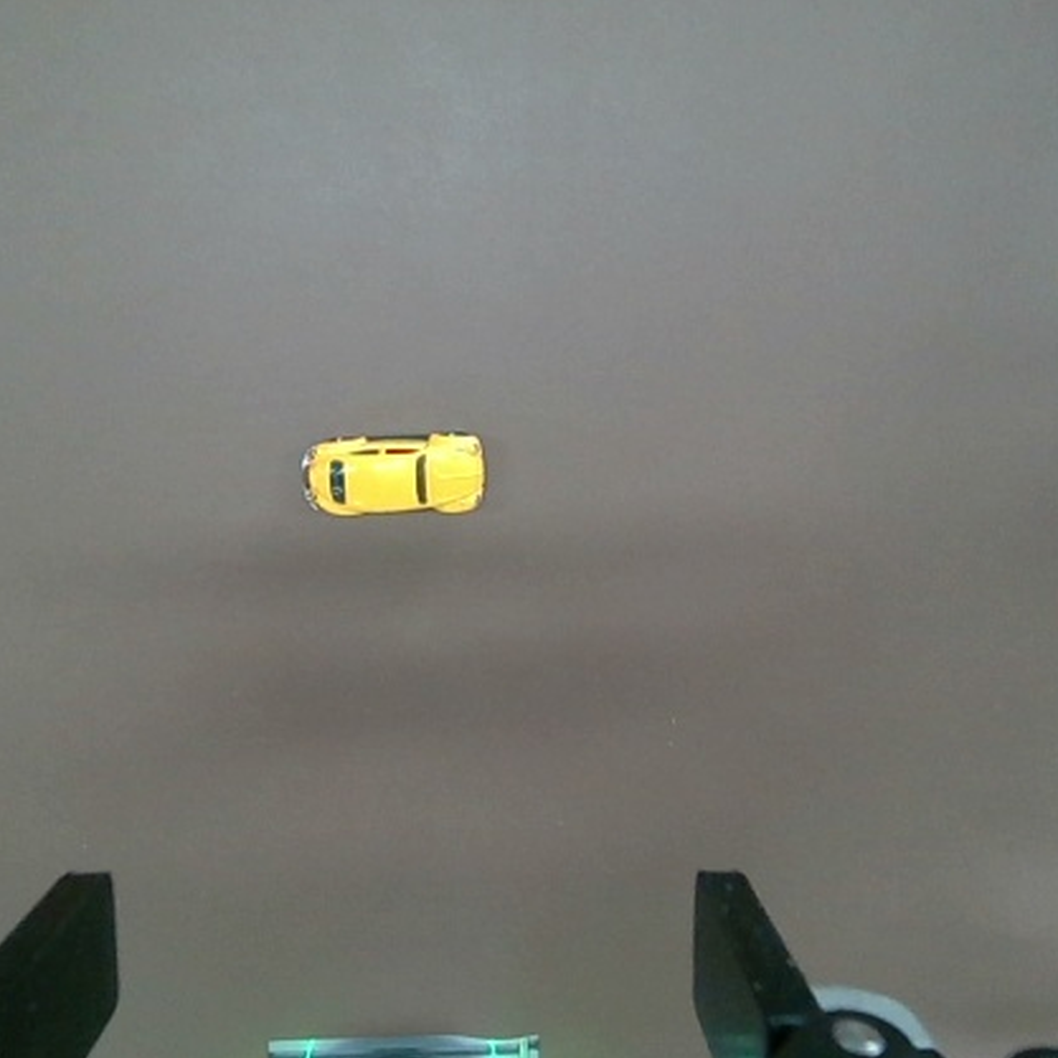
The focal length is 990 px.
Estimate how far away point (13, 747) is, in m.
0.645
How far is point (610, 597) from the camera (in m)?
0.636
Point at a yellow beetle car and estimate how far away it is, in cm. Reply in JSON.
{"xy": [414, 473], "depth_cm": 58.5}
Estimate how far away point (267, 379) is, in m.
0.600
